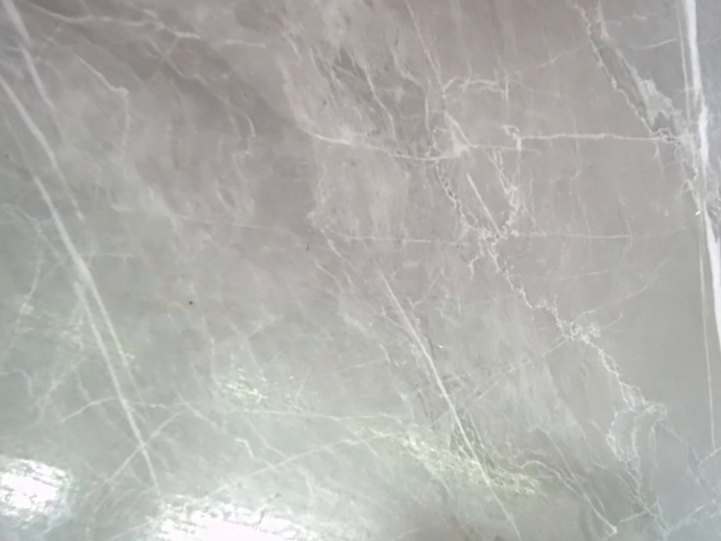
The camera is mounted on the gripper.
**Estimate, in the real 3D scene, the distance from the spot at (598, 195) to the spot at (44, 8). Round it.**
17 centimetres

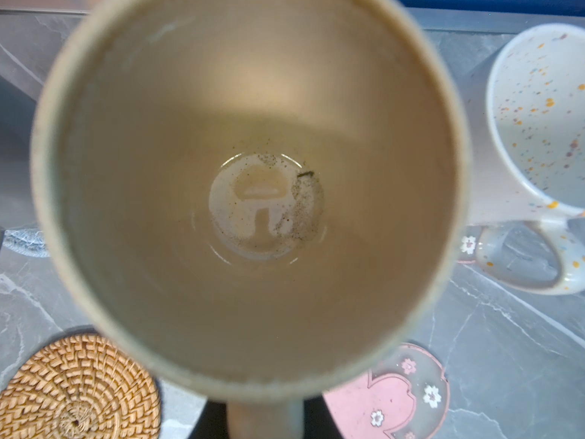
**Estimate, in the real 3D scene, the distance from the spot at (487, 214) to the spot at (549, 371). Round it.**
17 centimetres

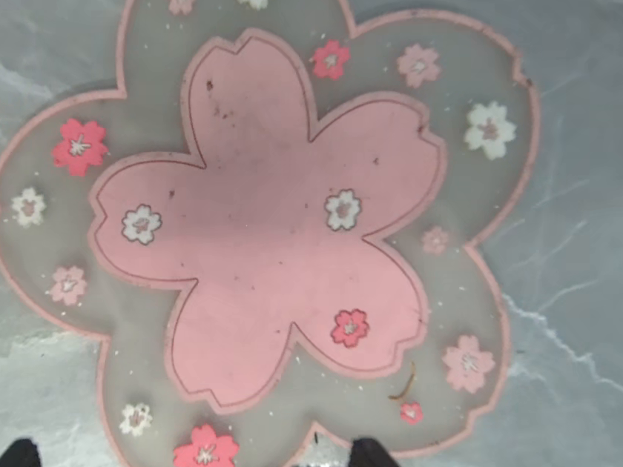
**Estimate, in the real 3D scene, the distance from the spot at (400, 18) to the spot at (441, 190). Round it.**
5 centimetres

